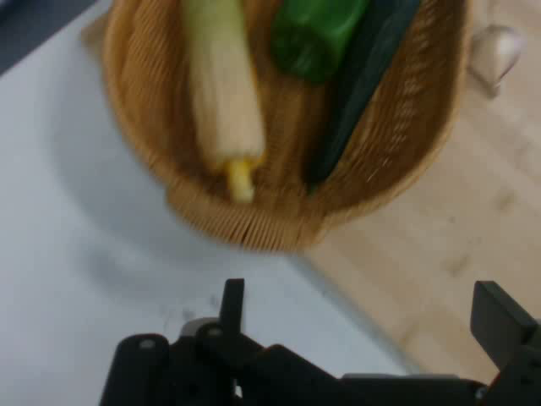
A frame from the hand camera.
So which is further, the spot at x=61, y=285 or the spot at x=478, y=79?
The spot at x=478, y=79.
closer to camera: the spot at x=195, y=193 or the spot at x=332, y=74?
The spot at x=195, y=193.
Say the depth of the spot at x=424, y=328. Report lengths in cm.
40.0 cm.
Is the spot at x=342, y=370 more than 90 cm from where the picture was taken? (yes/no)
No.
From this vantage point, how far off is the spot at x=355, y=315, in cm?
39.7 cm.
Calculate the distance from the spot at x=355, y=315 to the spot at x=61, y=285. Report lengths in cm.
22.3 cm.
